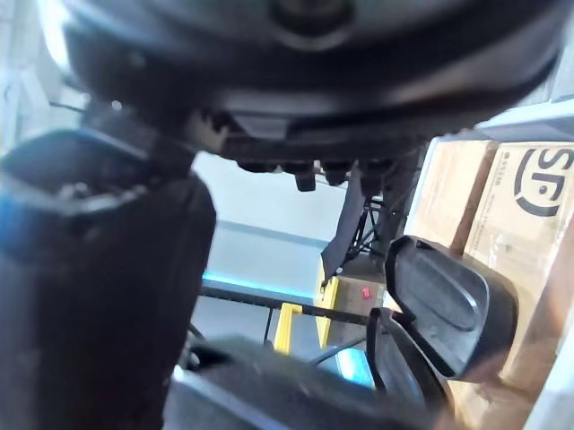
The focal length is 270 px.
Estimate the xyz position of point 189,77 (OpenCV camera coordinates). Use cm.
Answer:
(-2.0, -2.7, 5.1)

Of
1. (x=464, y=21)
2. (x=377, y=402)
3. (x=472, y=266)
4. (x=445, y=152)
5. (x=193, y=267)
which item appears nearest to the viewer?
(x=464, y=21)

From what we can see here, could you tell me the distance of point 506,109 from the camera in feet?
0.201

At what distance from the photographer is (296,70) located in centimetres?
5.0

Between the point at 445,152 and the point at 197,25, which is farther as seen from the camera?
the point at 445,152

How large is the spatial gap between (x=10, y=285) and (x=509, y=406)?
0.416 meters

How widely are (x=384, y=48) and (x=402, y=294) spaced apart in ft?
1.491

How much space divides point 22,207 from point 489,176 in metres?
0.409

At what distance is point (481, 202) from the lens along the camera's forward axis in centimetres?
33.8

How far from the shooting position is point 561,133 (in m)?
0.252

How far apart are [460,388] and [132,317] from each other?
406mm

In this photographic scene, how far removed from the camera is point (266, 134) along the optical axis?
64 millimetres

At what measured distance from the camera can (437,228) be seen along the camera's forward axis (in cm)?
42.0

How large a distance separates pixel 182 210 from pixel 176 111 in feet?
0.068

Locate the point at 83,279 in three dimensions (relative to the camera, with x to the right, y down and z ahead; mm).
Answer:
(-38, 11, 49)

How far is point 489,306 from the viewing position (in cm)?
29.0

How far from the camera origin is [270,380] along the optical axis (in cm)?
11.0

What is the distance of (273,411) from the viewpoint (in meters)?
0.103

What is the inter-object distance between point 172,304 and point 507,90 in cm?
8.7

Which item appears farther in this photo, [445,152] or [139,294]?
[445,152]

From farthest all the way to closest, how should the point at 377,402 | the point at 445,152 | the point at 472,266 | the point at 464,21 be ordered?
the point at 445,152, the point at 472,266, the point at 377,402, the point at 464,21

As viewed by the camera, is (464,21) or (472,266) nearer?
(464,21)

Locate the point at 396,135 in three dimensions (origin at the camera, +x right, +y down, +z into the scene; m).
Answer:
(0.025, -0.020, 0.064)
